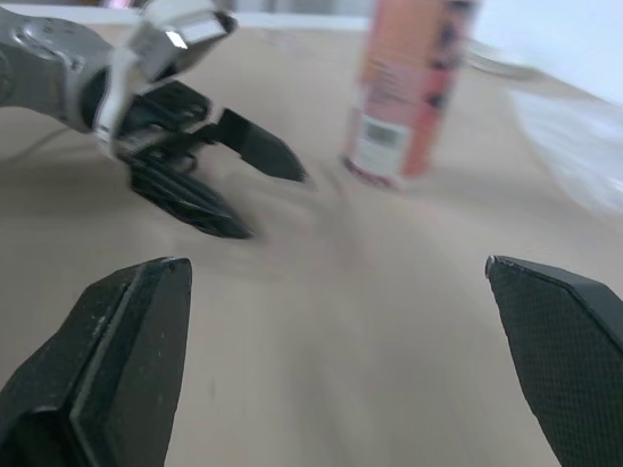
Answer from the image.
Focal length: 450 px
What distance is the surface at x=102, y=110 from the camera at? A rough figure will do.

Estimated at 25 centimetres.

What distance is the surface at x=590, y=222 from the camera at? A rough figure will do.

Estimated at 35 centimetres.

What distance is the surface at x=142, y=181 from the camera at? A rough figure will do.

Estimated at 27 centimetres.

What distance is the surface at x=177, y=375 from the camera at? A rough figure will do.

Estimated at 8 centimetres.

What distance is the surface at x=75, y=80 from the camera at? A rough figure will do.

Estimated at 27 centimetres.

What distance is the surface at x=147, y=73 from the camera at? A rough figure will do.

Estimated at 25 centimetres.

